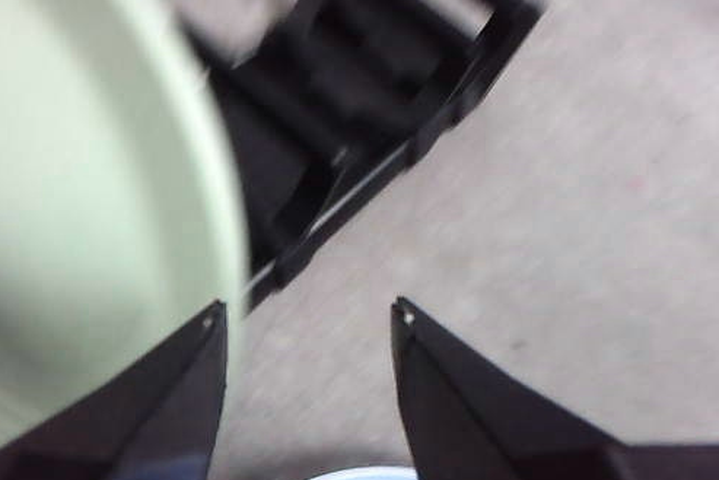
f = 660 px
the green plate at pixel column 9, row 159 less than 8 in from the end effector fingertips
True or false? True.
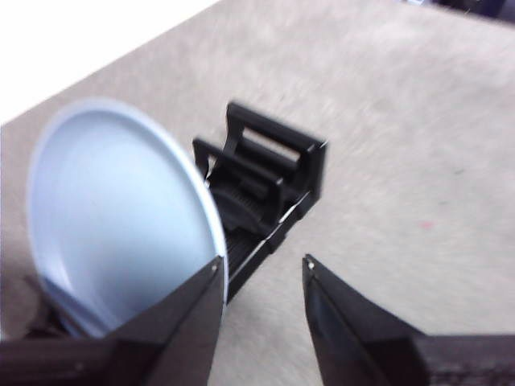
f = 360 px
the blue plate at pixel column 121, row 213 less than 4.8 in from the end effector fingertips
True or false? False.
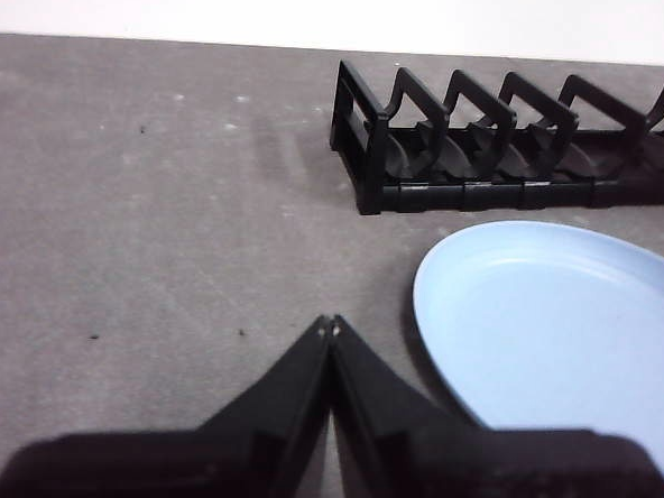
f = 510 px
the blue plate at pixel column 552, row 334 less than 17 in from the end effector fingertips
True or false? True.
